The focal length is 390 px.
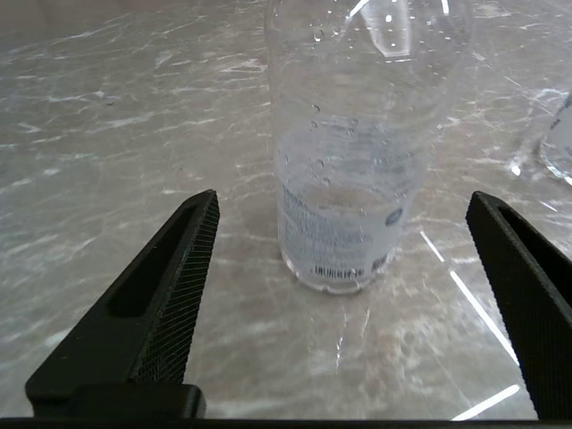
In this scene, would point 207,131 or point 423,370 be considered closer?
point 423,370

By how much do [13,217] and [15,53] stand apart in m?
0.18

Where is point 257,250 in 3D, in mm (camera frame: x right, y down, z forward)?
(-15, 19, 204)

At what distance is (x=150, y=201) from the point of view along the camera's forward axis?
0.23m

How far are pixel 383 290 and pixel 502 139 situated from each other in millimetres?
149

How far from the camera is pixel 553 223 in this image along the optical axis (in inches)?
8.30

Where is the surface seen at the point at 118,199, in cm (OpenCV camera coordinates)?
(-9.5, -0.9, 22.6)

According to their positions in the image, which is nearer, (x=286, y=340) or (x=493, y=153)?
(x=286, y=340)

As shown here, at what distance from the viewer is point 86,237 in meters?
0.21

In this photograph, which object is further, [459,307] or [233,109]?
[233,109]

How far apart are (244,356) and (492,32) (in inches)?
13.96

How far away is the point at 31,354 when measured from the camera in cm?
17.3

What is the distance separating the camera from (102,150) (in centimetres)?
25.2

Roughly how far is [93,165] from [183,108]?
7.2cm

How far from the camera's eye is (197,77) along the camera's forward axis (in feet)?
0.99

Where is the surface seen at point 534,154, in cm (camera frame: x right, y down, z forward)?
(16.5, -4.0, 24.5)

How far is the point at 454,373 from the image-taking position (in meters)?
0.16

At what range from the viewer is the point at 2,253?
205mm

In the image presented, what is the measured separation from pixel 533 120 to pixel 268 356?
246mm

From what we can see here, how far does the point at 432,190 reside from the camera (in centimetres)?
22.8

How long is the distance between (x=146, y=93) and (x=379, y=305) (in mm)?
224
